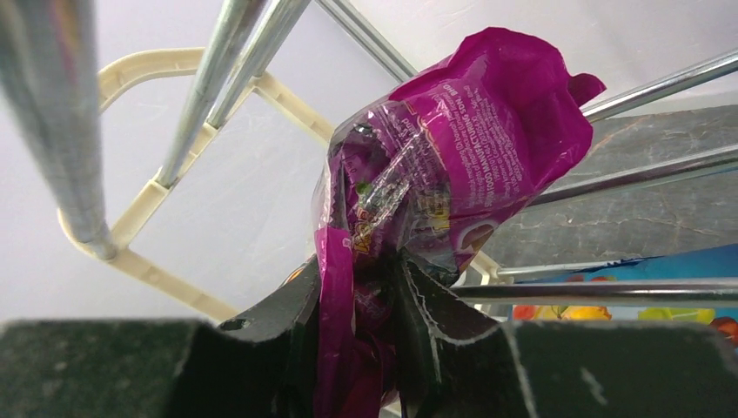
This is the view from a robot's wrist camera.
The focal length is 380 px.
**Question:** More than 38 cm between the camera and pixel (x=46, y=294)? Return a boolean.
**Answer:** true

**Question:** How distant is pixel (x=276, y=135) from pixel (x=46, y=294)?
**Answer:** Estimated: 43.1 cm.

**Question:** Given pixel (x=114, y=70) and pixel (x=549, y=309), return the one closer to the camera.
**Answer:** Pixel (x=114, y=70), by the look of it.

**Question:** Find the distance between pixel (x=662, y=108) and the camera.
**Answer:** It's 41.7 cm away.

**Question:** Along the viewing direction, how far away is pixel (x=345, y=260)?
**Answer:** That's 9.9 cm.

